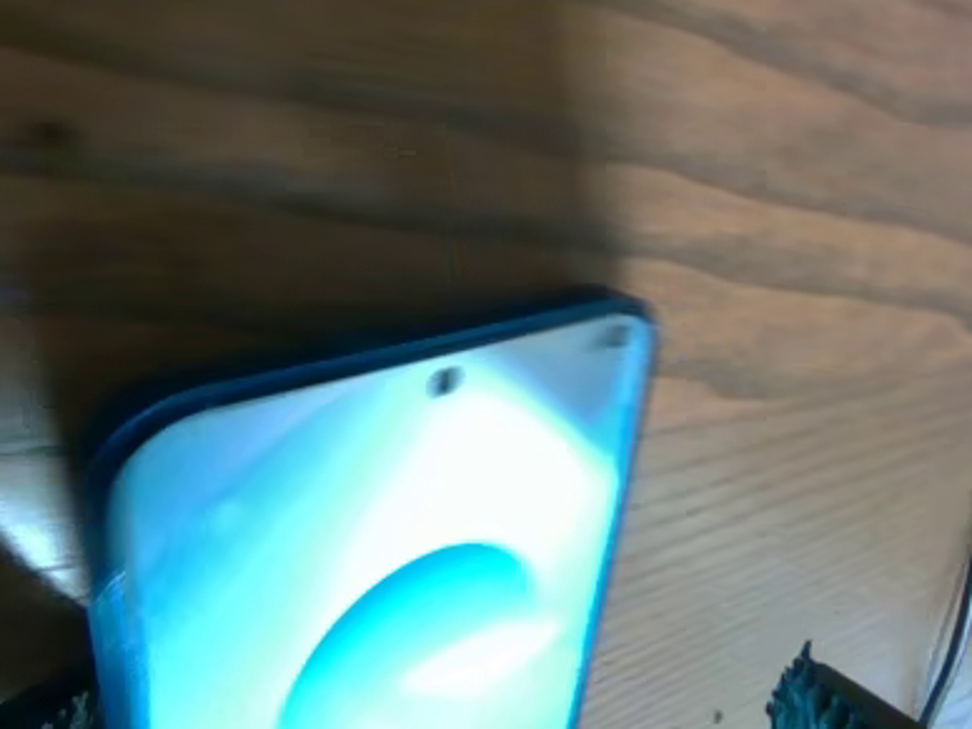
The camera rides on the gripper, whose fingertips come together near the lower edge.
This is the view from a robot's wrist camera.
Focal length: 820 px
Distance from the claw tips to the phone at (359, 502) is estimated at 0.03 m.
